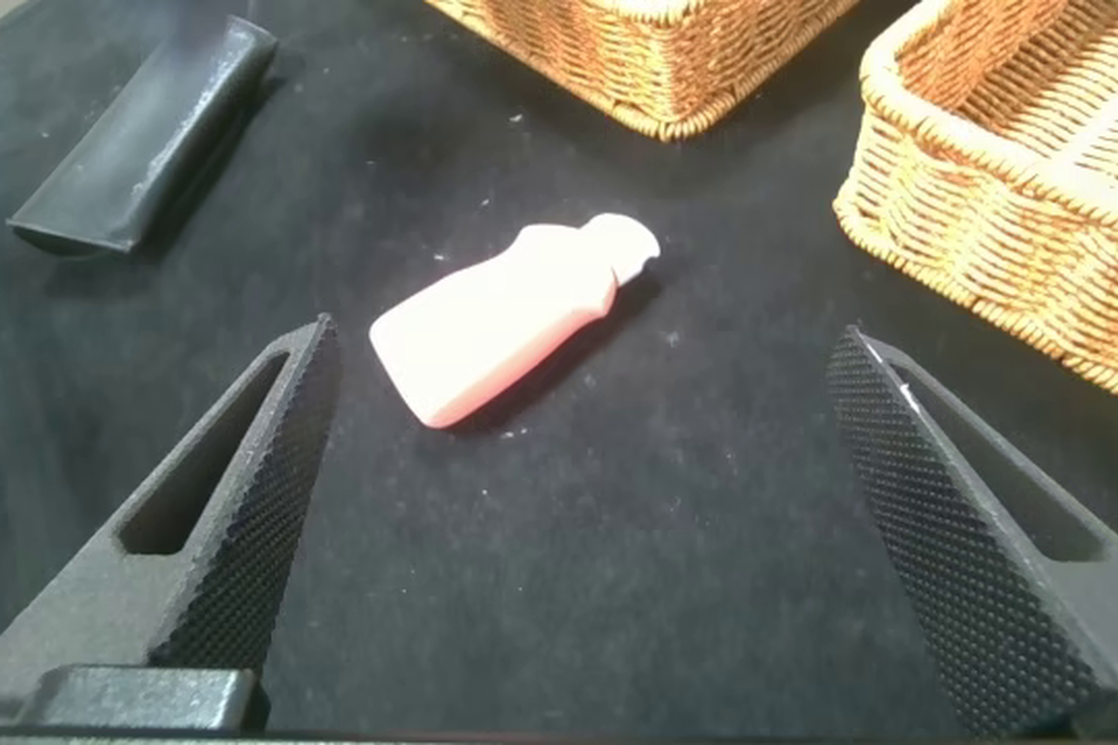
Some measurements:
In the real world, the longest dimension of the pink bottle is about 4.6 in.
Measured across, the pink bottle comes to 1.8 in.
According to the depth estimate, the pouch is 14.3 in from the camera.
